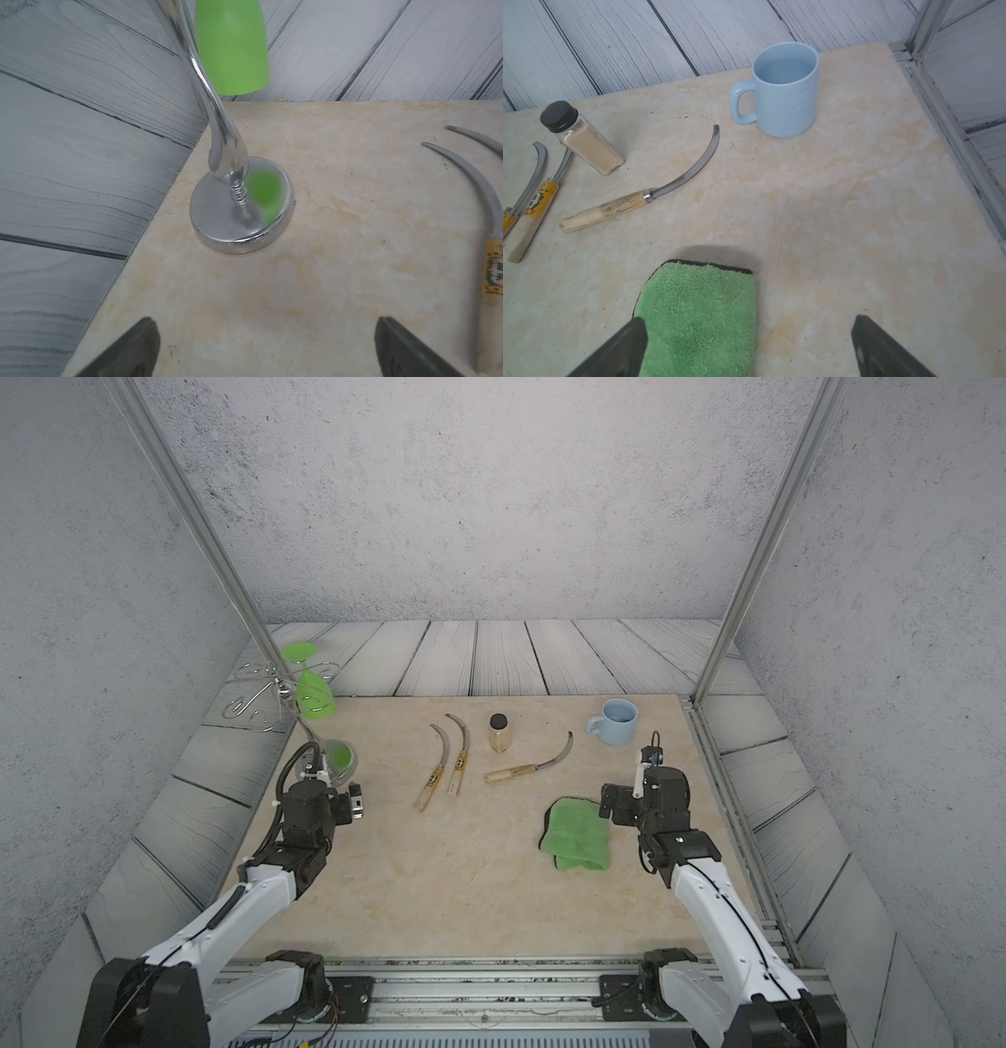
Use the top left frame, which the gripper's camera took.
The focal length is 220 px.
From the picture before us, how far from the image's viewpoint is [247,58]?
23.5cm

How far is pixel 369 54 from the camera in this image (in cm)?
35.4

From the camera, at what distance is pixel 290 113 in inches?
16.91

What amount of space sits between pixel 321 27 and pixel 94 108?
1.092 feet

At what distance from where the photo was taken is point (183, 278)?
0.26 metres

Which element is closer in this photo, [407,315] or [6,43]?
[407,315]

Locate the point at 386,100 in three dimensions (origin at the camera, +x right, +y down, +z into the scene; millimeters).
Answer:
(240, -146, 393)

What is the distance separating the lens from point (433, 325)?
19.1 centimetres

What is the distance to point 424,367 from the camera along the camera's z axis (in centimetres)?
6.1

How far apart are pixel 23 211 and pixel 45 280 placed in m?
0.07

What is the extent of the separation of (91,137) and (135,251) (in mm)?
144

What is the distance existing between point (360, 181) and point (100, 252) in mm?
362

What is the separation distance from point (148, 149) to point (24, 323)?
0.25 metres

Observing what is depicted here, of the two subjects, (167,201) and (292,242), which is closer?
(292,242)

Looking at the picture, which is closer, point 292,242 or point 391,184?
point 292,242

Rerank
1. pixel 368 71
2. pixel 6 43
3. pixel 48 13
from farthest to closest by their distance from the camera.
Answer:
pixel 368 71 → pixel 48 13 → pixel 6 43

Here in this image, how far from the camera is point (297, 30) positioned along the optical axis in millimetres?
349

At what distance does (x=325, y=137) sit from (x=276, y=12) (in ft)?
0.61

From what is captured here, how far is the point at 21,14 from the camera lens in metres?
0.23

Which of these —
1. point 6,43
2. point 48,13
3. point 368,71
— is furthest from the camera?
point 368,71

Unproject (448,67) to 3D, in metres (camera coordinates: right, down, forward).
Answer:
(0.305, -0.176, 0.342)

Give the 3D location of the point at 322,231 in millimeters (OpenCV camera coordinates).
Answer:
(87, 50, 268)

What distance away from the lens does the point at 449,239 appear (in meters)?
0.23
